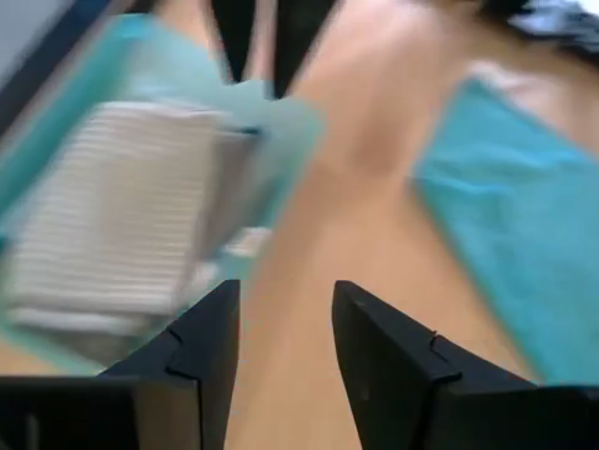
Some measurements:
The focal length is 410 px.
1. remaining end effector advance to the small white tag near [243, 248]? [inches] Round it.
6 inches
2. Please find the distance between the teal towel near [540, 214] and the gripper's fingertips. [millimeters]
435 millimeters
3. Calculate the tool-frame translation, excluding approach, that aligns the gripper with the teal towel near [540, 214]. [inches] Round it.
right 12 inches; down 3 inches
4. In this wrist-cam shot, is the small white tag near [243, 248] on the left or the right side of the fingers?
left
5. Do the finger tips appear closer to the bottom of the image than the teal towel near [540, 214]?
yes
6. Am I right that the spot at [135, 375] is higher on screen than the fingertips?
no
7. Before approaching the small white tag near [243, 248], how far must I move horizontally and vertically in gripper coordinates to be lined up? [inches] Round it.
left 1 inch, down 2 inches
